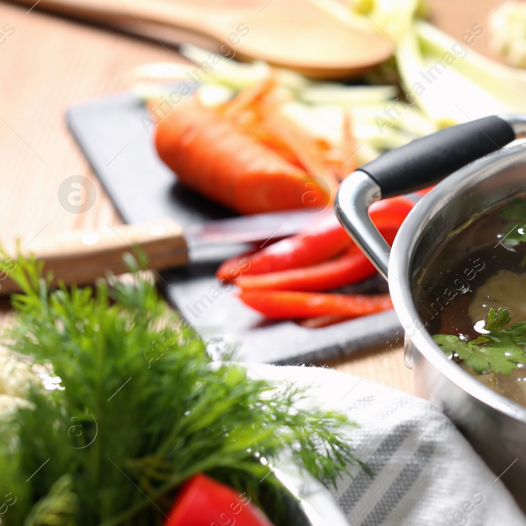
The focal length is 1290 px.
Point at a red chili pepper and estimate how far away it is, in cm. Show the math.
Pixel: (313, 243)
Edge pixels: (217, 277), (414, 204)
Size in pixels = sqrt((414 - 217)^2 + (277 - 204)^2) = 210 px
Actual size ≈ 9.3 cm
Distance = focal length * actual size / size in pixels = 1290 * 9.3 / 210 = 57.1 cm
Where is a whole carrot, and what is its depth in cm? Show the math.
Pixel: (230, 162)
Edge pixels: (157, 126), (324, 205)
Size in pixels = sqrt((324 - 157)^2 + (205 - 126)^2) = 185 px
Actual size ≈ 8.7 cm
Distance = focal length * actual size / size in pixels = 1290 * 8.7 / 185 = 60.7 cm
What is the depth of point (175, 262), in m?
0.57
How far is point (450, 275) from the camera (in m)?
0.46
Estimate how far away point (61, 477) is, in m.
0.36
